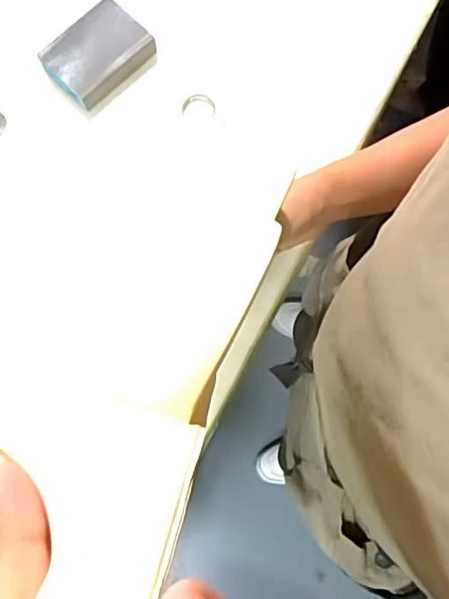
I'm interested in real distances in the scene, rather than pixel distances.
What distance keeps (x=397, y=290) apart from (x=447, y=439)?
68mm

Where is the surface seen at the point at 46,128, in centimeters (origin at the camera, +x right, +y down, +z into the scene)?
(-17.5, -16.9, 53.1)

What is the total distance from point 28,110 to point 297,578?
110.9 cm

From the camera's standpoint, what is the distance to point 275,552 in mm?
1228

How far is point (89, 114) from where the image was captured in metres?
0.534

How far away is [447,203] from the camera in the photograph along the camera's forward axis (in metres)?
0.206

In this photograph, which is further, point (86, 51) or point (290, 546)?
point (290, 546)

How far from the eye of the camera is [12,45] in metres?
0.553

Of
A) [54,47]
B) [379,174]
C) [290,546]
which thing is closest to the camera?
[379,174]

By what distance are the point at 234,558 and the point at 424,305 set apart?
3.730 feet

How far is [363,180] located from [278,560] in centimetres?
104.6

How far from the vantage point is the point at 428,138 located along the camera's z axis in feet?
1.302

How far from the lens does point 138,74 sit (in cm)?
53.9

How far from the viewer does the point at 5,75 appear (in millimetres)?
545

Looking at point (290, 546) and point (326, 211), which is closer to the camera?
point (326, 211)

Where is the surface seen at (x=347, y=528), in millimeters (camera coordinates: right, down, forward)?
(96, 176, 424)

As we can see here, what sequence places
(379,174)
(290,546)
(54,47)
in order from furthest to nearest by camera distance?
(290,546)
(54,47)
(379,174)

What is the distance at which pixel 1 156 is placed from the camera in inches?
20.87

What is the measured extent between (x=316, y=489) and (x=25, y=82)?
1.640 ft

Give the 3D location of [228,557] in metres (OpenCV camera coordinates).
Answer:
(0.009, 0.552, 1.188)

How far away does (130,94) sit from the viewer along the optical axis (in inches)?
21.44

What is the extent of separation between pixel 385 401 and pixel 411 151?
0.246 m
